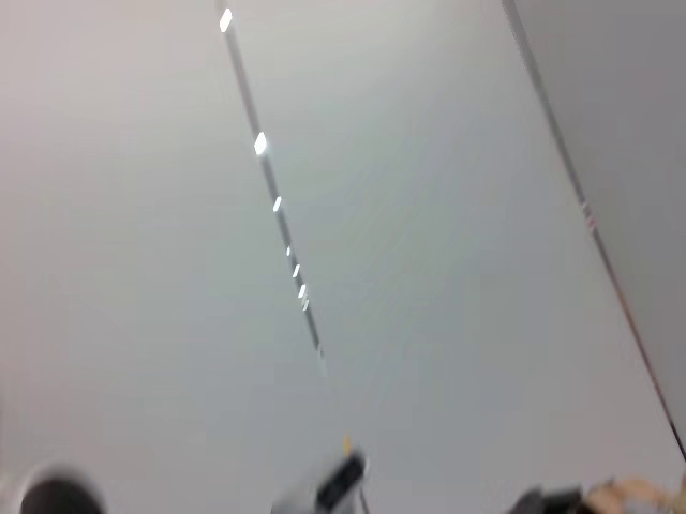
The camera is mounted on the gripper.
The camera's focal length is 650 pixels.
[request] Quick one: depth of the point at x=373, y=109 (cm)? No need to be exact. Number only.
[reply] 91
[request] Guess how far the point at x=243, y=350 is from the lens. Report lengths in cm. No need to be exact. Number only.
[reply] 83
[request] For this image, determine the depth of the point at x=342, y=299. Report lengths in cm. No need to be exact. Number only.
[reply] 86
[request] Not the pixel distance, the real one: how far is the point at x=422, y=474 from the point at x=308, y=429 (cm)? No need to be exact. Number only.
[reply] 15
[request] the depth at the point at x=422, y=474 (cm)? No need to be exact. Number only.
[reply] 82
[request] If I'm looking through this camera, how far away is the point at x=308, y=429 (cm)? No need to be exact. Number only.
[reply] 82
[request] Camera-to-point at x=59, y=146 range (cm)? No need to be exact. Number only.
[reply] 85
